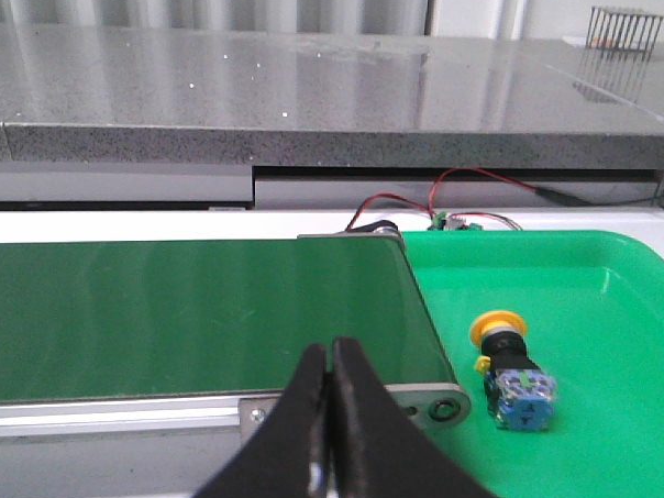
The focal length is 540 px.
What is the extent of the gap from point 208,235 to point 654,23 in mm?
978

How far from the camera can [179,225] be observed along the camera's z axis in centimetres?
53.6

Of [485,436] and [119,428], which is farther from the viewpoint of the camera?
[485,436]

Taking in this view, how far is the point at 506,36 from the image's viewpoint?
3.577 ft

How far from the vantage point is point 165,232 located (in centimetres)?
52.4

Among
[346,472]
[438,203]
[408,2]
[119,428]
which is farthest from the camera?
[408,2]

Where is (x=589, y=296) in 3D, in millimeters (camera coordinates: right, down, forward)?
(214, 39, 457)

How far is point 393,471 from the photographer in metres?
0.068

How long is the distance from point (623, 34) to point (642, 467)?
37.89 inches

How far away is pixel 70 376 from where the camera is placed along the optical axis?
0.873ft

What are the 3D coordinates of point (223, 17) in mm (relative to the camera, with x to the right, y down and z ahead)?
(-203, -434, 1007)

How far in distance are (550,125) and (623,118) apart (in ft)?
0.339

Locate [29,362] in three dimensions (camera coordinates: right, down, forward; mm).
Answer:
(-152, 57, 273)

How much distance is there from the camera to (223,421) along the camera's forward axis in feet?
0.870

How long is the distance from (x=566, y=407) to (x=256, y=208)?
0.357 m

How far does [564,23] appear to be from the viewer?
3.599 ft

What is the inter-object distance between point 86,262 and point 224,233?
0.602 feet

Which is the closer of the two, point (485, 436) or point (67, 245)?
point (485, 436)

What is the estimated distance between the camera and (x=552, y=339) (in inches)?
16.08

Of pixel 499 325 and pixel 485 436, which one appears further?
pixel 499 325

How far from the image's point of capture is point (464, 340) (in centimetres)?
40.5

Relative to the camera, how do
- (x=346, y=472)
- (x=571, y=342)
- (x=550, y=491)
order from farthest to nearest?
(x=571, y=342), (x=550, y=491), (x=346, y=472)

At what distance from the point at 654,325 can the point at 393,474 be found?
432 mm
